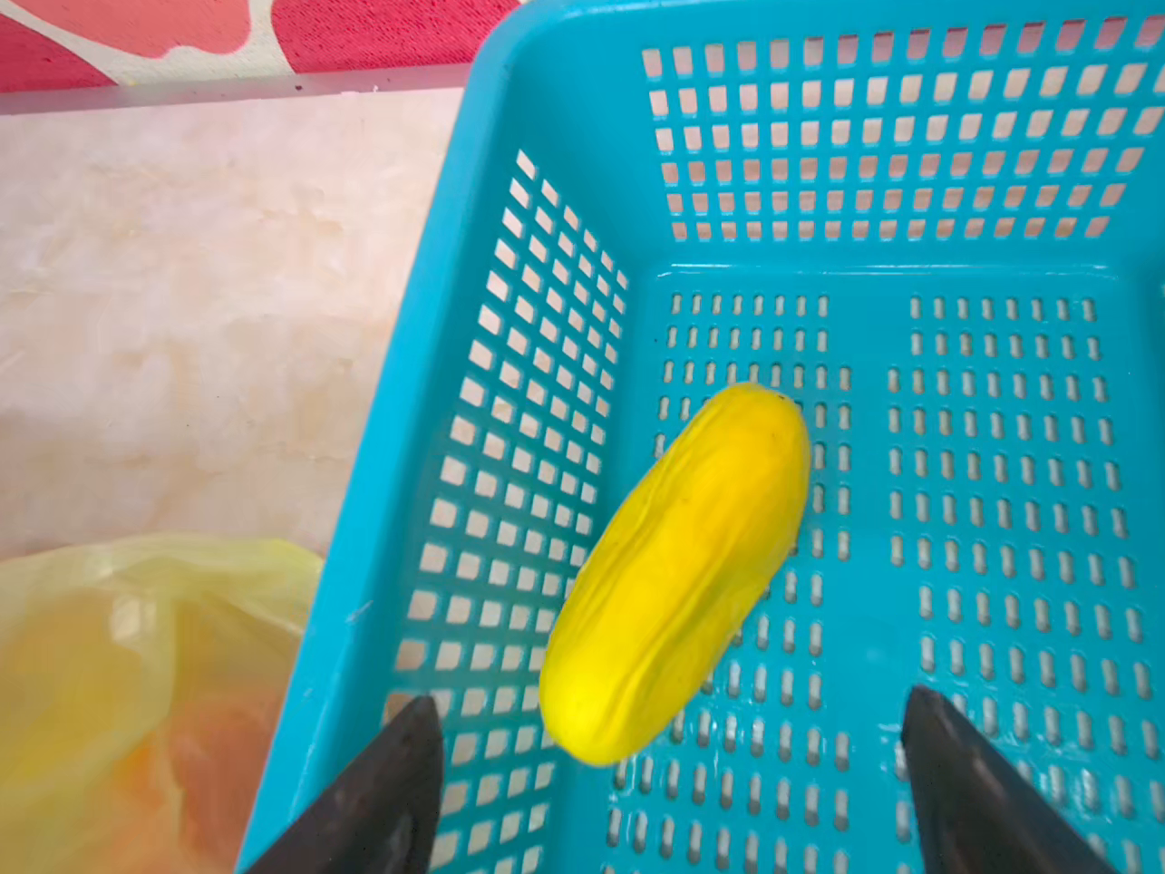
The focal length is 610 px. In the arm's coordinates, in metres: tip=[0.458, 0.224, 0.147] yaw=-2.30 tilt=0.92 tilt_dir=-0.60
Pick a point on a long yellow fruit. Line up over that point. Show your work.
Long yellow fruit: at (679, 577)
Where the gripper would land: (731, 716)
Error right in the image ≈ -0.010 m
Error up in the image ≈ 0.034 m
Image right, in the arm's axes = (cos(yaw), sin(yaw)) = (cos(-2.30), sin(-2.30)) = (-0.666, -0.746)
Image up, in the arm's axes = (-sin(yaw), cos(yaw)) = (0.746, -0.666)
Move = error right × image right + error up × image up = -0.010 × (-0.666, -0.746) + 0.034 × (0.746, -0.666) = (0.032, -0.015) m
Goal = tip + move = (0.458, 0.224) + (0.032, -0.015) = (0.490, 0.209) m
Distance to move = √(0.032² + (-0.015)²) = 0.035 m
Already lined up (within 0.02 m)? 0.035 ≥ 0.02, so no
